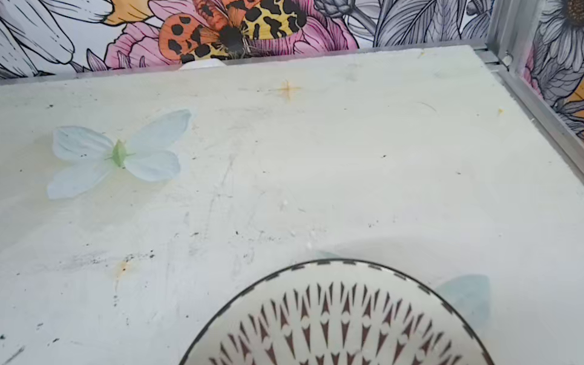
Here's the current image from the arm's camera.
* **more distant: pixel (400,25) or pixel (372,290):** Pixel (400,25).
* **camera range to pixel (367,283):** 17.2 centimetres.
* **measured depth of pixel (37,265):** 26.6 centimetres.
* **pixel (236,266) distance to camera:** 25.0 centimetres.
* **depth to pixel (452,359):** 15.1 centimetres.
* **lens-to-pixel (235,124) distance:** 34.4 centimetres.
